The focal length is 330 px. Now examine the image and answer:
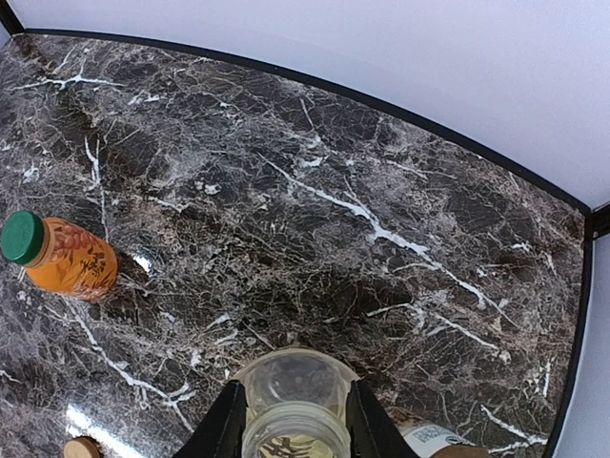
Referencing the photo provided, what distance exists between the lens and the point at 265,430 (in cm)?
10.2

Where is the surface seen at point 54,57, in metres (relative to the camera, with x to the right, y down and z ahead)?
(-0.409, -0.292, 0.396)

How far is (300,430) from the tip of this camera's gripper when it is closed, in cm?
2.0

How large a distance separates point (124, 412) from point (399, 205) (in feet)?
1.11

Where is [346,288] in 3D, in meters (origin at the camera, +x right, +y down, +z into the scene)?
(0.046, 0.053, 0.291)

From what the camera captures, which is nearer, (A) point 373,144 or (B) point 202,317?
(B) point 202,317

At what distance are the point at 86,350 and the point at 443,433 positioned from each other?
31.4cm

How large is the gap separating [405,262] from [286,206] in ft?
0.42

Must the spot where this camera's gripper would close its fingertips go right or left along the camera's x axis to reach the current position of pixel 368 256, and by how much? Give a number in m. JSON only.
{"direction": "right", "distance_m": 0.068}

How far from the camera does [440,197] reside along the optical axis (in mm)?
324

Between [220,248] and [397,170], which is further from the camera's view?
[397,170]

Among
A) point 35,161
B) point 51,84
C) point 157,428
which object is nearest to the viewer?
point 157,428

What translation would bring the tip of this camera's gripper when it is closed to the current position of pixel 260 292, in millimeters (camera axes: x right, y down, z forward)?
(-32, 4, 194)

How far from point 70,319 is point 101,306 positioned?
0.04 metres

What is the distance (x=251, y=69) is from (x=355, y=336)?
332 millimetres

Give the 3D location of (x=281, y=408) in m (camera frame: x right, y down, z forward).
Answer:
(-0.005, 0.065, 0.106)

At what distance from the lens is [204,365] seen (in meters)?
0.27

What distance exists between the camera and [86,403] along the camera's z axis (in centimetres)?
24.4

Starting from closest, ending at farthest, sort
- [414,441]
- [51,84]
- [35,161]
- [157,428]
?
[414,441]
[157,428]
[35,161]
[51,84]

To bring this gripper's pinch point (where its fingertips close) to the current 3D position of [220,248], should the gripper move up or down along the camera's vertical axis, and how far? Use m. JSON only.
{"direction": "up", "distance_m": 0.034}

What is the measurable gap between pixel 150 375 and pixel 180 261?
11.2cm

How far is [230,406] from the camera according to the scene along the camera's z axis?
0.07 metres

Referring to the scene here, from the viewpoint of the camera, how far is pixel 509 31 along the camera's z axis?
0.732 ft

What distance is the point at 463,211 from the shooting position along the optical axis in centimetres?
32.0

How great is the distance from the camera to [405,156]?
339mm

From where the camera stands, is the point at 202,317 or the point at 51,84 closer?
the point at 202,317

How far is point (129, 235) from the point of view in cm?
30.1
